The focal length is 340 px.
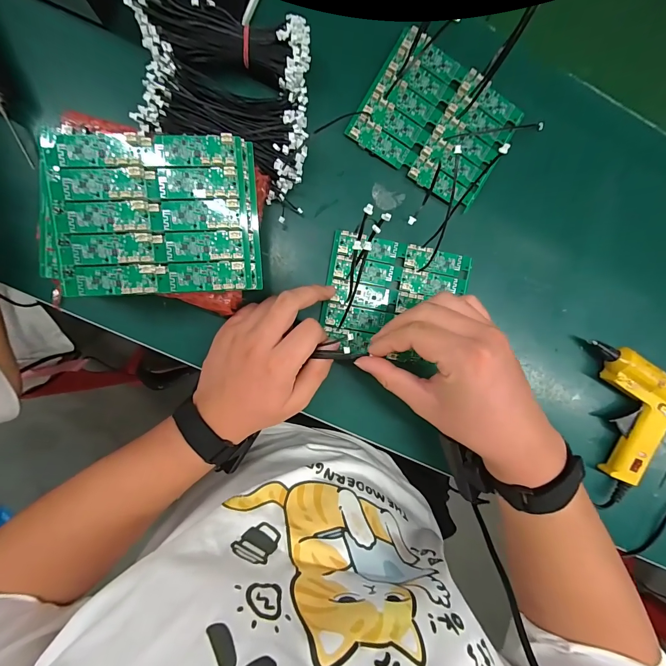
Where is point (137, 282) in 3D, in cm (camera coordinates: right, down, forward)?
(-15.6, -4.0, 26.7)

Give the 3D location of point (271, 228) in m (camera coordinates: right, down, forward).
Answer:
(-0.062, -0.105, 0.336)

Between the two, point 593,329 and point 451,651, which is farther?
point 593,329

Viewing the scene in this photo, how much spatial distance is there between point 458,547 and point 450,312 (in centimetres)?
40.2

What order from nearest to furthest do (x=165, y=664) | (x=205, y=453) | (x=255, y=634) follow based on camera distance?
(x=165, y=664)
(x=255, y=634)
(x=205, y=453)

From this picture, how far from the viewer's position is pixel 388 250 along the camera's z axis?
0.342 m

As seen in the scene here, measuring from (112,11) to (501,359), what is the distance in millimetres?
442

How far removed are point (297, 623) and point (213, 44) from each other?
1.490 ft

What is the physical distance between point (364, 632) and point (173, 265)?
300mm

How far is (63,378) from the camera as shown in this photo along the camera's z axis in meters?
0.747

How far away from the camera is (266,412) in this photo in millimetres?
295

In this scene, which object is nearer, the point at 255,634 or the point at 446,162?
the point at 255,634

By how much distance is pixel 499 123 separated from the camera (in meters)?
0.343

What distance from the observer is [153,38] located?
282 mm

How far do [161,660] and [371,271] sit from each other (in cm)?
31.7

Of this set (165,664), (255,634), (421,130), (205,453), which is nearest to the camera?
(165,664)

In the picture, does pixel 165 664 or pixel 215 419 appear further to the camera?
pixel 215 419

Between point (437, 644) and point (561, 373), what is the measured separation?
0.956 feet

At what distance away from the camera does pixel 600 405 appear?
1.284 ft

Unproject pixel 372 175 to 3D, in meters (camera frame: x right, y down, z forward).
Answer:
(0.040, -0.160, 0.340)

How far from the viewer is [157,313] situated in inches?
13.10

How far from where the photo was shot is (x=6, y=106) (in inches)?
11.55

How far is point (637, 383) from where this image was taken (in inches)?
14.14
